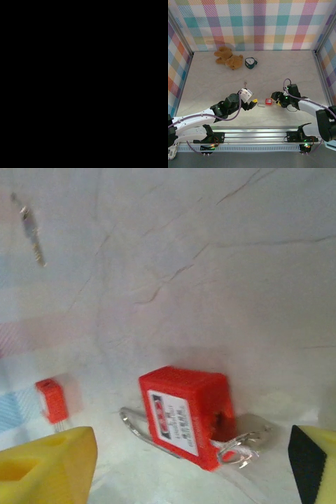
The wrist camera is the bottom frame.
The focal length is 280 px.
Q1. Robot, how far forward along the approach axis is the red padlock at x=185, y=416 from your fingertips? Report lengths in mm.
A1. 24 mm

